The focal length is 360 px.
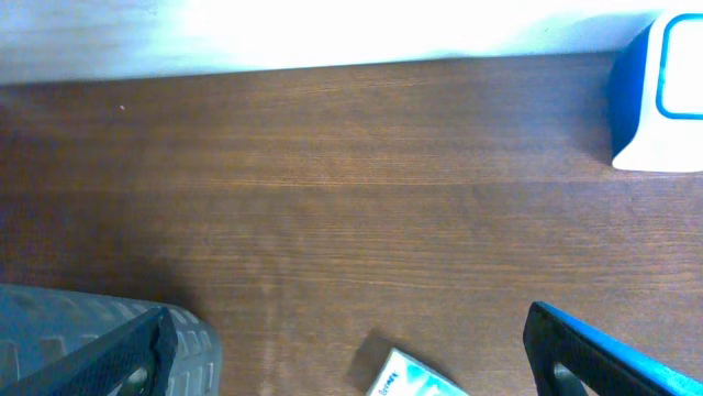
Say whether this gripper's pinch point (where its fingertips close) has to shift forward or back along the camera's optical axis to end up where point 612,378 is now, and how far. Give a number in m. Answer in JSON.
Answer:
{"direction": "back", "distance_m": 0.032}

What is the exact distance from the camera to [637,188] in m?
0.346

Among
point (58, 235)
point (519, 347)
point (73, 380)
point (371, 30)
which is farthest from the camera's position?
point (58, 235)

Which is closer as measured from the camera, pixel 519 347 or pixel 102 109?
pixel 519 347

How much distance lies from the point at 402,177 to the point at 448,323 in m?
0.151

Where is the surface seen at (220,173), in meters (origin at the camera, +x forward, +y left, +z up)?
(0.404, 0.150, 0.029)

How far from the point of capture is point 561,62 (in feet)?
1.286

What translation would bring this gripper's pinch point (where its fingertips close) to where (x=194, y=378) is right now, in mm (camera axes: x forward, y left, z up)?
(188, 126, -110)

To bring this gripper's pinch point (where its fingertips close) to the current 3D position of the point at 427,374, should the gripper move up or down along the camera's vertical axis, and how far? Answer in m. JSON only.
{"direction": "down", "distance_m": 0.115}

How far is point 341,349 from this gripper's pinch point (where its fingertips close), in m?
0.266

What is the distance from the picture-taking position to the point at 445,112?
392 millimetres

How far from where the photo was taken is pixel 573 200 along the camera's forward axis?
350mm

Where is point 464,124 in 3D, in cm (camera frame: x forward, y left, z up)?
(38.5, -12.0, 8.0)

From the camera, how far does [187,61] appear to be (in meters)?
0.427

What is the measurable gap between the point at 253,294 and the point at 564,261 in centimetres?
30.5

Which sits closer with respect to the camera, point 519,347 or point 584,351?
point 584,351

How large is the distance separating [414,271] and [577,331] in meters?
0.278

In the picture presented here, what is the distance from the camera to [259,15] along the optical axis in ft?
1.180

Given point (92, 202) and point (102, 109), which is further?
point (102, 109)

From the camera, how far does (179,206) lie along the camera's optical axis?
0.398 m

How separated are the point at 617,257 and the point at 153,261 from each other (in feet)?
1.535

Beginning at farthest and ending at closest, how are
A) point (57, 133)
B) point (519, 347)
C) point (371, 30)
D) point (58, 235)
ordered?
point (57, 133), point (58, 235), point (371, 30), point (519, 347)

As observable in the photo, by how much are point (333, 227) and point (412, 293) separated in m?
0.103

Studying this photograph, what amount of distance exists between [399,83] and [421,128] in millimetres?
62

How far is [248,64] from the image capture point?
42.8 centimetres

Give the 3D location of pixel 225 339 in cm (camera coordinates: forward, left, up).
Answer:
(35.2, 12.6, -13.9)

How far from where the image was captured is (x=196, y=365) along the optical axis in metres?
0.286
